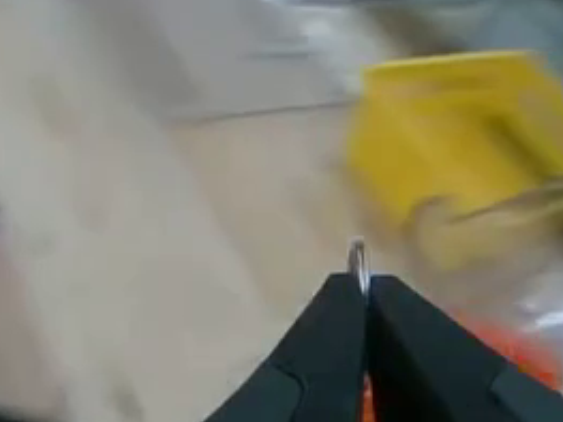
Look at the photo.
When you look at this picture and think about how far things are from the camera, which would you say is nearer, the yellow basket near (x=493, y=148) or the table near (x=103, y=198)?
table
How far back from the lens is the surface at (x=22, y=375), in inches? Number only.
9.8
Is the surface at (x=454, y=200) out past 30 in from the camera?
no
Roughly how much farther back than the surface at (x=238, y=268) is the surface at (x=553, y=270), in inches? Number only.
3.1
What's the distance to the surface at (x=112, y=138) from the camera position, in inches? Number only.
13.4
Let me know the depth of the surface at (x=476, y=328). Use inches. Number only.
13.5
